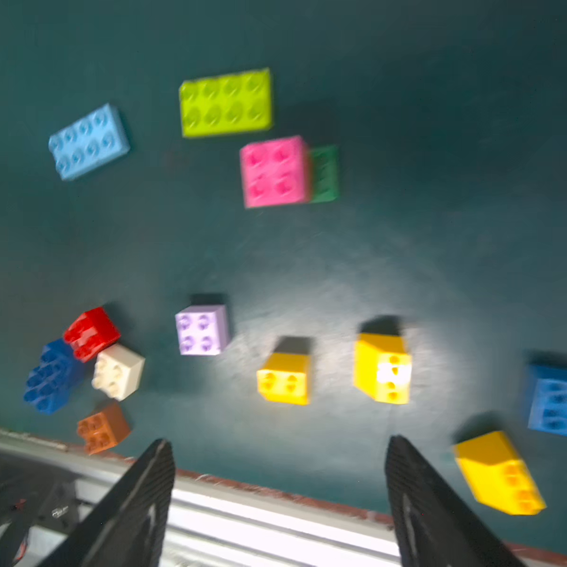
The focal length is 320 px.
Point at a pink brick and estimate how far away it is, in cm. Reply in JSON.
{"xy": [276, 160], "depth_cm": 17.6}
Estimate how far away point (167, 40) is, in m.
0.23
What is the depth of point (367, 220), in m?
0.22
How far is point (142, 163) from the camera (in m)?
0.26
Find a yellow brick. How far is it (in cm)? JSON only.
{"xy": [225, 105], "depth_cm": 21.8}
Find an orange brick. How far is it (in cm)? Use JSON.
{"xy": [102, 428], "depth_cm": 29.2}
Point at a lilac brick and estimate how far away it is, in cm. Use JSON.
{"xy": [203, 335], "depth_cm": 24.4}
